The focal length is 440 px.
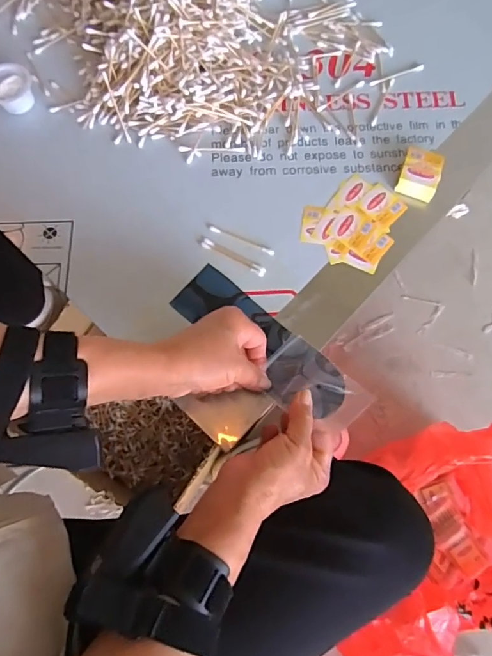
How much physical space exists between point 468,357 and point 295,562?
67.2 centimetres

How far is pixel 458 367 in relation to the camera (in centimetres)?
87.6

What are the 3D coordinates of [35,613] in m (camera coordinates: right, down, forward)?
(-0.135, 0.184, 0.301)

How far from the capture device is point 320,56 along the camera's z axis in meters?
0.527

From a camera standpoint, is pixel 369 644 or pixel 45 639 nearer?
pixel 45 639

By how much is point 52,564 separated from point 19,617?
4.2 centimetres

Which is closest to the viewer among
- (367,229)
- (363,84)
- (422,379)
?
(367,229)

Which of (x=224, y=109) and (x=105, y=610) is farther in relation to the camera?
(x=224, y=109)

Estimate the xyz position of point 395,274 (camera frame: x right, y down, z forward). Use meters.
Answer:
(0.320, -0.115, 0.928)

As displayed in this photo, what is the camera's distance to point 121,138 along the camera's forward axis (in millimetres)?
507

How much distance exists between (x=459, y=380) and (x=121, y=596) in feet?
2.550

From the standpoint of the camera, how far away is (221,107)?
489 mm

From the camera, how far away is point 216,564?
30.6 cm

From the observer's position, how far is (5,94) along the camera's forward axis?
506mm

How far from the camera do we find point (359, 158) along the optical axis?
49.2 centimetres

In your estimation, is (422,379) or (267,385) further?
(422,379)

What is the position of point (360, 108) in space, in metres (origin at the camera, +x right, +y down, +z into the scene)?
(0.136, -0.260, 0.511)

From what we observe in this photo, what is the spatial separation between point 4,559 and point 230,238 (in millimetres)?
328

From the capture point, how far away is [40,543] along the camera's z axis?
32.4 cm

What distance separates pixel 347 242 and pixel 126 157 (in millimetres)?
268

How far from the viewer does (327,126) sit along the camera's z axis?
0.503 metres

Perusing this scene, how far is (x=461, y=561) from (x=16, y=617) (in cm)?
68.1

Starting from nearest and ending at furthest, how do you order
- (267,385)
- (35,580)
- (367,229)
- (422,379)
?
(35,580)
(267,385)
(367,229)
(422,379)
